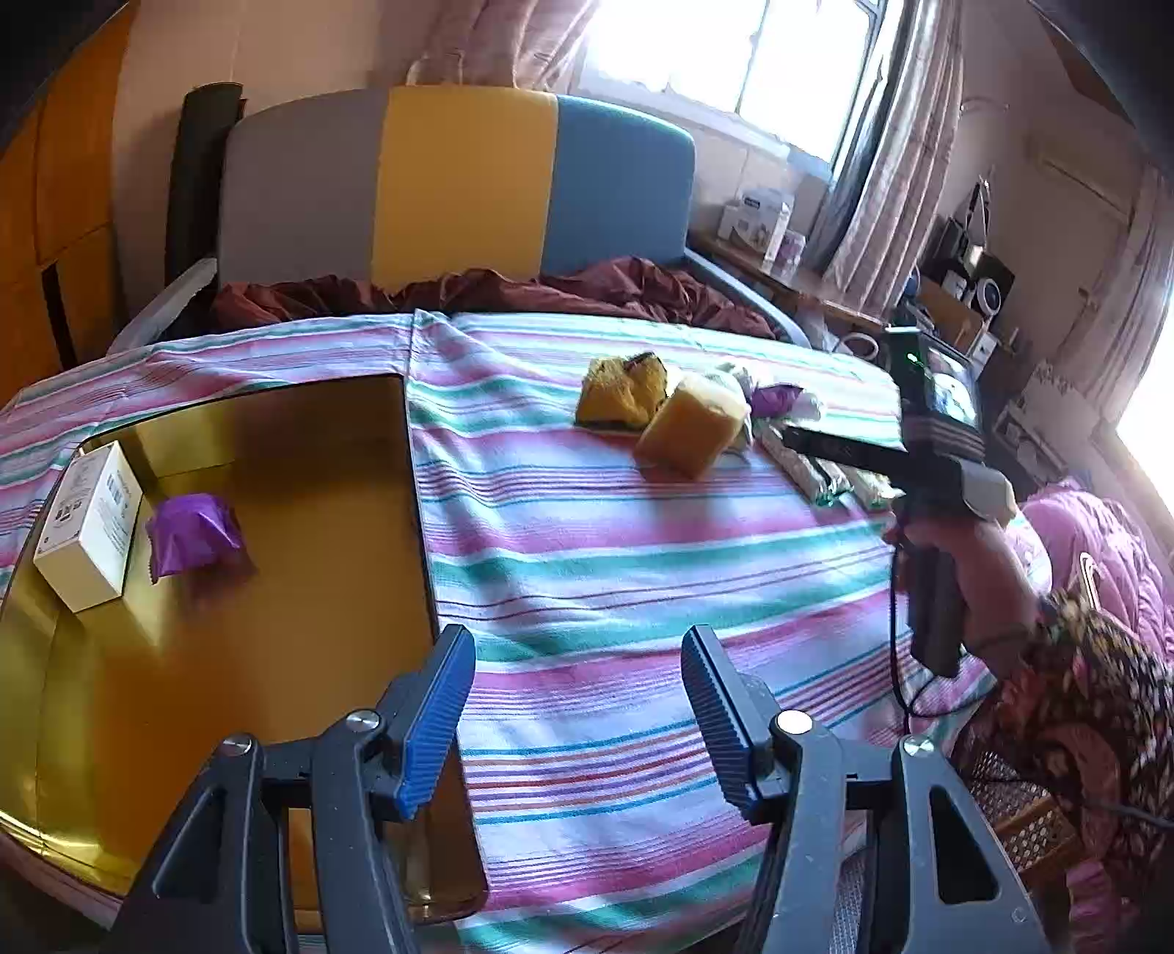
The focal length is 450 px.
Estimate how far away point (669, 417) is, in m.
0.302
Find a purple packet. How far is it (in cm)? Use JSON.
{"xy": [193, 531], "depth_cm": 17.8}
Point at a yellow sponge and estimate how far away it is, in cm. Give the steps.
Position in the image: (695, 425)
Edges: (661, 406), (725, 448)
Size in the image = √((725 − 661)² + (448 − 406)²) = 77 px
Physical size ≈ 5.3 cm
Distance from the camera = focal length × physical size / size in the image = 450 × 5.3 / 77 = 31.0 cm
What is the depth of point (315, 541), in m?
0.224
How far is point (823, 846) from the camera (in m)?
0.044
